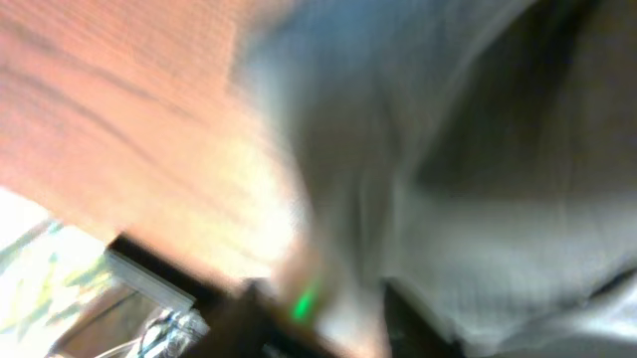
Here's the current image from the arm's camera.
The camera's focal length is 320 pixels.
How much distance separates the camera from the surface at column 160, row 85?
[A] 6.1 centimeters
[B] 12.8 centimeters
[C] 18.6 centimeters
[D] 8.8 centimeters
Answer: [C] 18.6 centimeters
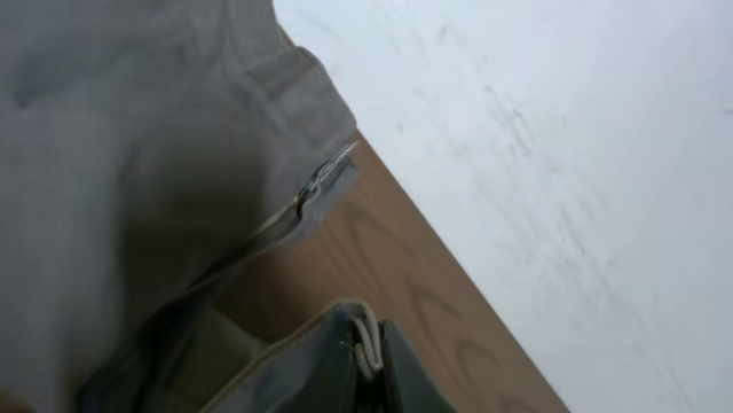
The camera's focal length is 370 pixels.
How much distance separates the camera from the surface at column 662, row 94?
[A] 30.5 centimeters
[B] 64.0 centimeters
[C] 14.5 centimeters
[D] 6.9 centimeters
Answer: [A] 30.5 centimeters
